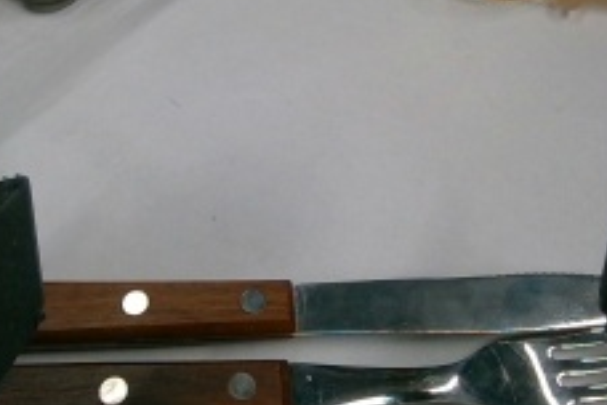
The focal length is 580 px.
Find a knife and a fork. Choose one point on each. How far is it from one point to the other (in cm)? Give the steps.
Knife: at (105, 313), depth ~ 13.2 cm
Fork: at (560, 385), depth ~ 13.3 cm
Offset in the image plane ~ 10.6 cm
Depth offset = 13.3 - 13.2 = 0.1 cm
Distance = sqrt(offset in the image plane**2 + depth offset**2) = sqrt(10.6**2 + 0.1**2) = 10.6 cm
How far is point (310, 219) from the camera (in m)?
0.163
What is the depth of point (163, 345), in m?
0.135
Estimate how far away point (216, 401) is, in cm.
12.0
